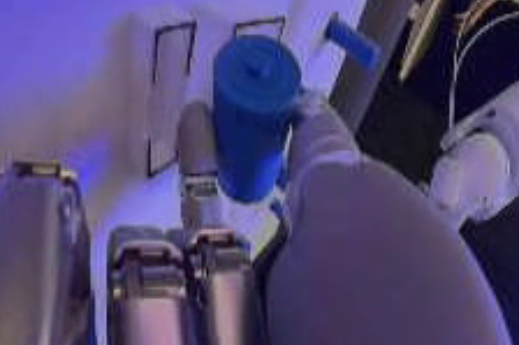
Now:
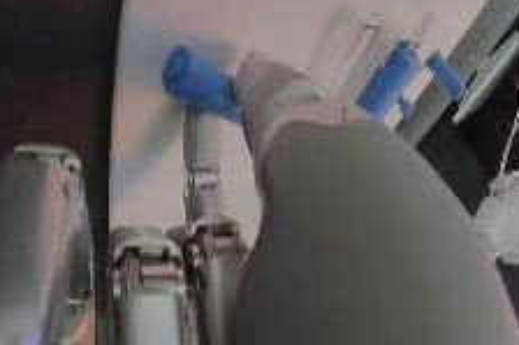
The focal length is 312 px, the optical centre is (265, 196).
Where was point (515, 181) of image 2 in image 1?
[468, 129]
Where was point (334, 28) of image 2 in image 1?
[128, 54]
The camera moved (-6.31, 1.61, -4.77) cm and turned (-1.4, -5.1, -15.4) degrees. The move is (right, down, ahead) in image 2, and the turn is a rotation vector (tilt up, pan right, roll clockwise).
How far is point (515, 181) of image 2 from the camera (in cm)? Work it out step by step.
Match in image 1: (468, 129)
Lens distortion: too large to triangulate
Depth ≈ 38.2 cm
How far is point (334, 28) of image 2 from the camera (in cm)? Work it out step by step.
Match in image 1: (128, 54)
Lens distortion: too large to triangulate
Depth ≈ 15.1 cm
